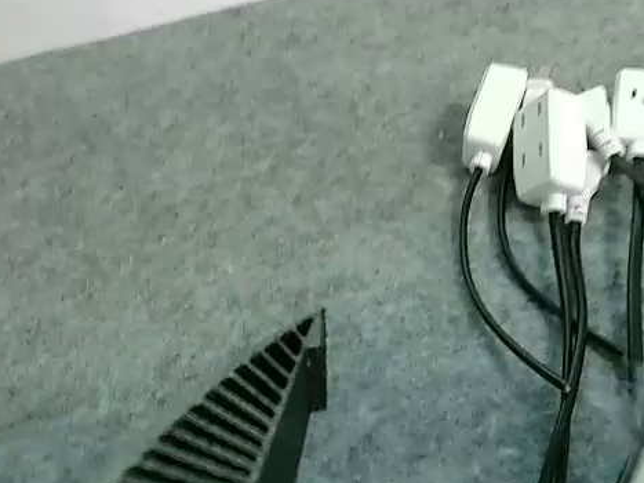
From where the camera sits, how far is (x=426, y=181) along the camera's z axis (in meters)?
0.307

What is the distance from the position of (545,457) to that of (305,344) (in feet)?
0.456

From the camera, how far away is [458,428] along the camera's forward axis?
0.228 meters

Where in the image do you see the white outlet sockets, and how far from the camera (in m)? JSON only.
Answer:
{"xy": [550, 145], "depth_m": 0.261}

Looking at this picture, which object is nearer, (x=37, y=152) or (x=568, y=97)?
(x=568, y=97)

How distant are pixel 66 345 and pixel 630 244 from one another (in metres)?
0.249

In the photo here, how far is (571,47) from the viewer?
1.140 feet

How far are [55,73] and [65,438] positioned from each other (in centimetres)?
27.2

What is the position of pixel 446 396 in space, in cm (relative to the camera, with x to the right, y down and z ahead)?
(4.7, 5.9, 23.7)

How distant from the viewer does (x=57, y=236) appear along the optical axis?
336mm

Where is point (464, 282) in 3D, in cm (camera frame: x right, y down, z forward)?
(6.1, 1.8, 26.6)

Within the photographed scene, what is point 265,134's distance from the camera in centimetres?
35.3

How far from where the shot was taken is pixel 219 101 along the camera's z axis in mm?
380

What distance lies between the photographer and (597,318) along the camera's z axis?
0.243 metres

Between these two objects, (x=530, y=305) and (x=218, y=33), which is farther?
(x=218, y=33)

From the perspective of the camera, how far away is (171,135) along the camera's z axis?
369mm

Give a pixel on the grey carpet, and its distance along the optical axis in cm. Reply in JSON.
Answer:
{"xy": [197, 180], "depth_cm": 34.0}

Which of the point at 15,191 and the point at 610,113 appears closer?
the point at 610,113

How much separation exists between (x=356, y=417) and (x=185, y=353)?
0.082 meters
